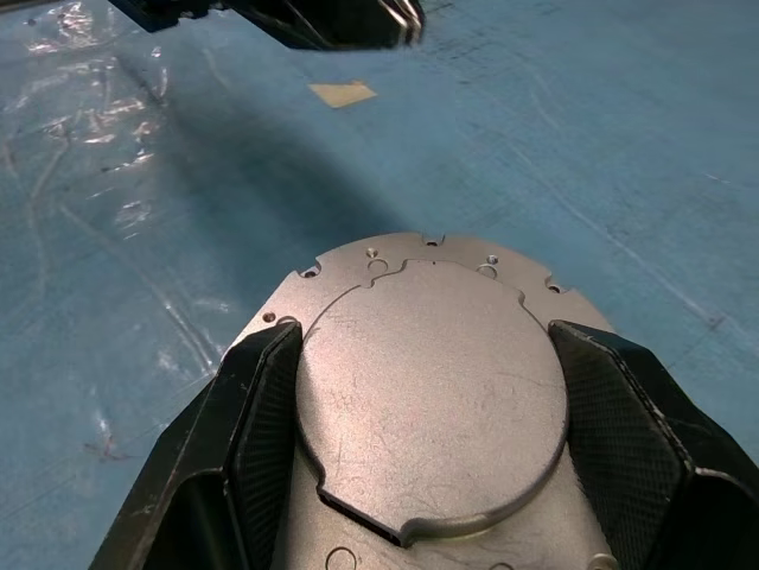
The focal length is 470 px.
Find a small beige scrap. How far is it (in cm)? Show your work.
Position in the image: (338, 95)
Edge pixels: (319, 96), (373, 92)
Apparent size = sqrt((373 - 319)^2 + (96 - 92)^2) = 54 px
True size: about 2.7 cm
Depth = focal length * true size / apparent size = 470 * 2.7 / 54 = 23.5 cm
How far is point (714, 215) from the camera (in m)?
0.18
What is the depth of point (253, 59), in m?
0.26
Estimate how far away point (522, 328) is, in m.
0.10
